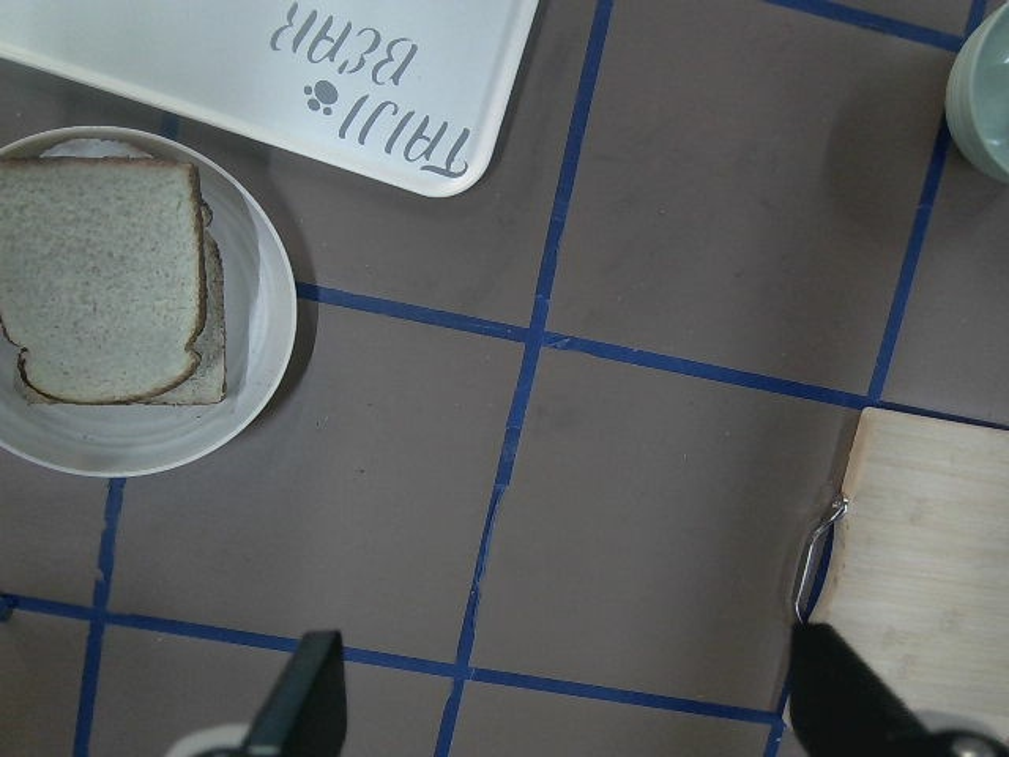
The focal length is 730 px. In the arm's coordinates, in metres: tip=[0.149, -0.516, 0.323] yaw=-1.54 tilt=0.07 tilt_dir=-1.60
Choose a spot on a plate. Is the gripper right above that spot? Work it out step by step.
Plate: at (106, 440)
Going straight down, the gripper lands at: (494, 418)
Offset right in the image ~ -0.241 m
Offset up in the image ~ -0.003 m
Image right, in the arm's axes = (cos(yaw), sin(yaw)) = (cos(-1.54), sin(-1.54)) = (0.031, -1.000)
Image up, in the arm's axes = (-sin(yaw), cos(yaw)) = (1.000, 0.031)
Move = offset right * image right + offset up * image up = -0.241 * (0.031, -1.000) + (-0.003) * (1.000, 0.031) = (-0.010, 0.241) m
Goal = tip + move = (0.149, -0.516) + (-0.010, 0.241) = (0.139, -0.275) m
Length of the move = sqrt((-0.010)**2 + 0.241**2) = 0.241 m
Lined up (within 0.02 m)? 0.241 >= 0.02, so no
